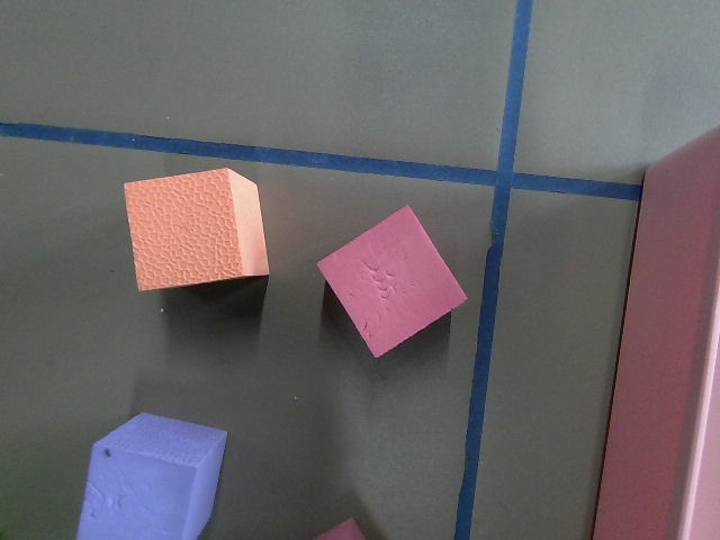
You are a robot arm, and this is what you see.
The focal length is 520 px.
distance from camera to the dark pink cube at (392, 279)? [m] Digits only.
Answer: 0.283
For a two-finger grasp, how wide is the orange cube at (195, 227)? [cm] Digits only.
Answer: 7.9
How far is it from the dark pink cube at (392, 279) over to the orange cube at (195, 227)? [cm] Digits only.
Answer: 11.1
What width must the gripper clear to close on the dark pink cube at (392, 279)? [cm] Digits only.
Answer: 5.9
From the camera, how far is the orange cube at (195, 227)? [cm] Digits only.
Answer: 28.5
